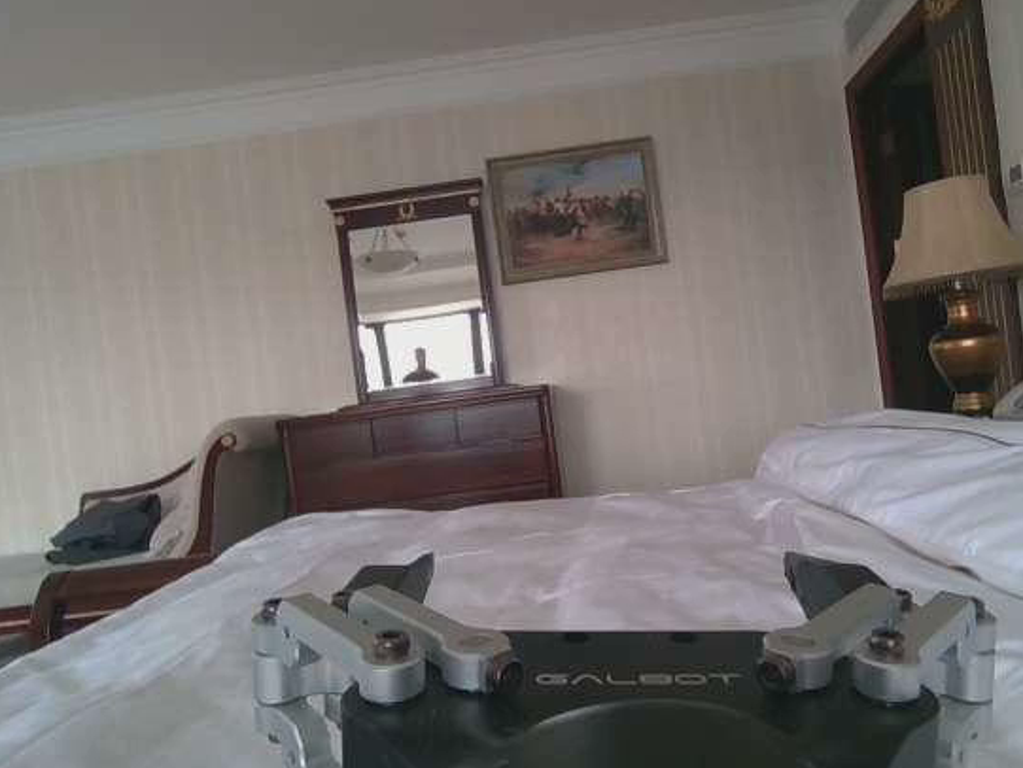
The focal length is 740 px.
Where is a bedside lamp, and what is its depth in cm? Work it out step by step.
Position in the image: (955, 244)
Edges: (938, 371), (982, 176)
Apparent size = √((982 − 938)² + (371 − 176)²) = 200 px
Actual size ≈ 59.5 cm
Depth = focal length × actual size ÷ apparent size = 740 × 59.5 ÷ 200 = 220.2 cm
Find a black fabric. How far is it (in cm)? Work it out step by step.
Position in the image: (112, 528)
Edges: (51, 539), (159, 521)
Apparent size = √((159 − 51)² + (539 − 521)²) = 109 px
Actual size ≈ 43.5 cm
Depth = focal length × actual size ÷ apparent size = 740 × 43.5 ÷ 109 = 295.3 cm
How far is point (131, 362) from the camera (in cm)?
360.5
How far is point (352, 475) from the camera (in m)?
3.112
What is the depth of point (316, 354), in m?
3.591
